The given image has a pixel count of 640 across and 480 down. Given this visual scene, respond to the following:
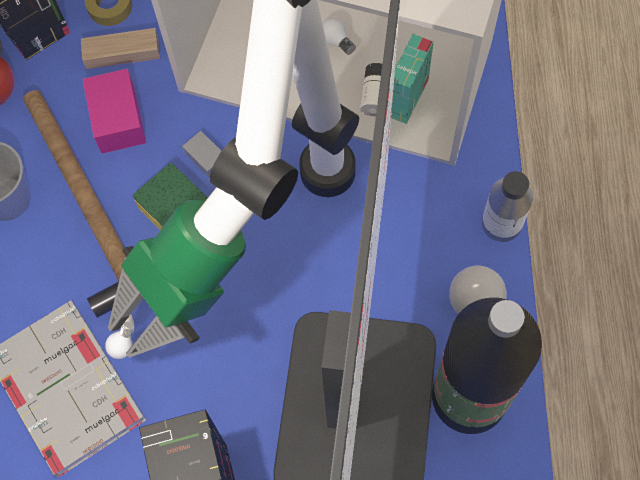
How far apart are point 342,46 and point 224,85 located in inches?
6.41

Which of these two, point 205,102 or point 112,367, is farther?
point 205,102

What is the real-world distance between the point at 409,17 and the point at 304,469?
1.680ft

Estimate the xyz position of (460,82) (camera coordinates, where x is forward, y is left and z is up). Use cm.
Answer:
(135.8, -18.4, 20.6)

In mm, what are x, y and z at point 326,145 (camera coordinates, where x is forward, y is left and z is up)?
(1179, -7, 107)

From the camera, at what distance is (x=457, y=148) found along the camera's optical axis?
1.277 m

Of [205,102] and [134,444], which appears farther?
[205,102]

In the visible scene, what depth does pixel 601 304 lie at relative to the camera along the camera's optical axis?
214.8 cm

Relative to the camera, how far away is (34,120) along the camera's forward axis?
1343 mm

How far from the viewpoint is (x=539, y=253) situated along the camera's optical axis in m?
2.193

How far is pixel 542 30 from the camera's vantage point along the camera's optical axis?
239.5 centimetres

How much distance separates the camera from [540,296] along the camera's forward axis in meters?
2.157

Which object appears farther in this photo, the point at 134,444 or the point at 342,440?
the point at 134,444

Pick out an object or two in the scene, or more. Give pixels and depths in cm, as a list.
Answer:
- bulb [120,341]: 103.8 cm
- box [411,77]: 125.5 cm

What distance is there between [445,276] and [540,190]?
1042 mm

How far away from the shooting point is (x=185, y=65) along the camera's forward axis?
1.342 metres

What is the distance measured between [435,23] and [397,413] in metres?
0.444

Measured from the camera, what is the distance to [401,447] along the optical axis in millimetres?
1182
